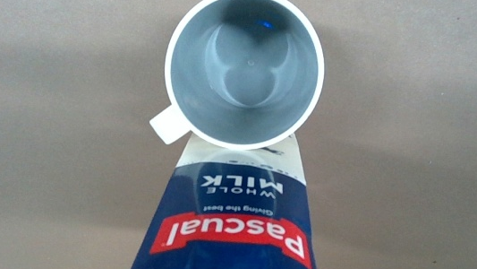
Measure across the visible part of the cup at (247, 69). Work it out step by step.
Actual size ~ 7.9 cm
Endpoints: (166, 63), (323, 75)
Apparent size = sqrt((323 - 166)**2 + (75 - 63)**2) = 157 px
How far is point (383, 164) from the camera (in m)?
0.290
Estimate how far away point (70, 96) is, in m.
0.281
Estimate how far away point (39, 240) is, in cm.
32.8
